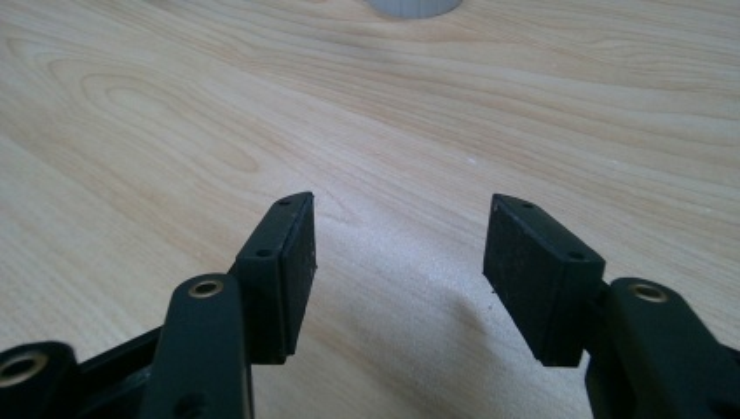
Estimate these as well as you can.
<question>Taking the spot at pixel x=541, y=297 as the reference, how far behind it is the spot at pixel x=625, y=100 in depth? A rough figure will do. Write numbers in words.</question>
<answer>Nine centimetres.</answer>
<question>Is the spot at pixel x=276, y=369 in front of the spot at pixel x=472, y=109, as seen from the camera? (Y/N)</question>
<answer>Y.</answer>
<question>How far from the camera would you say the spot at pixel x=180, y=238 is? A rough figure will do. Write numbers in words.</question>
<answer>Fourteen centimetres.</answer>
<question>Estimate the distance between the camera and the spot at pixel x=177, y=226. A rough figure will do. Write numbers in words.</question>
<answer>Fourteen centimetres.</answer>
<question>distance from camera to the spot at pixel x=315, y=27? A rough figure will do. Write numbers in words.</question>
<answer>Twenty-one centimetres.</answer>
